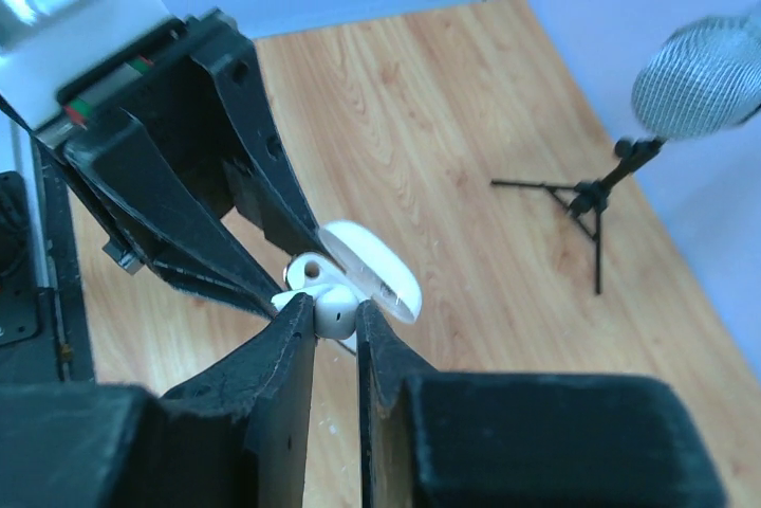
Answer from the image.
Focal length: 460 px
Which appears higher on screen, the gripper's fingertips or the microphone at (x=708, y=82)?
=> the microphone at (x=708, y=82)
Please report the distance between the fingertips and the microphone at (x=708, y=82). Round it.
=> 17 cm
